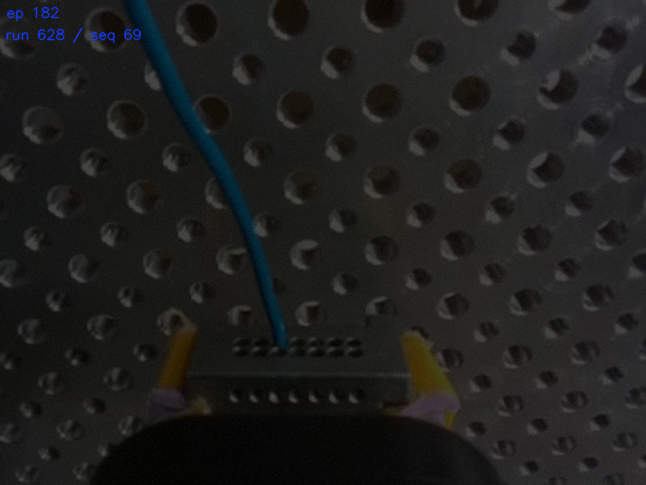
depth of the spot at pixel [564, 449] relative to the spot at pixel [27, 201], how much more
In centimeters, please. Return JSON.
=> {"estimate_cm": 6}
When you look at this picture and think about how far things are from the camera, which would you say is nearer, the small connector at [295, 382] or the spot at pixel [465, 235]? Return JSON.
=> {"estimate": "small connector at [295, 382]"}
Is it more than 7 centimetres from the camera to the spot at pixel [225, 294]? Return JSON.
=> {"estimate": true}
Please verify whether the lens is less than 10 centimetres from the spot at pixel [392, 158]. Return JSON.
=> {"estimate": false}
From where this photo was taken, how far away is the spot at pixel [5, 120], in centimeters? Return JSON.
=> {"estimate_cm": 14}
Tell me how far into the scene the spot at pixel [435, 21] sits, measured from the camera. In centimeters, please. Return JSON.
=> {"estimate_cm": 14}
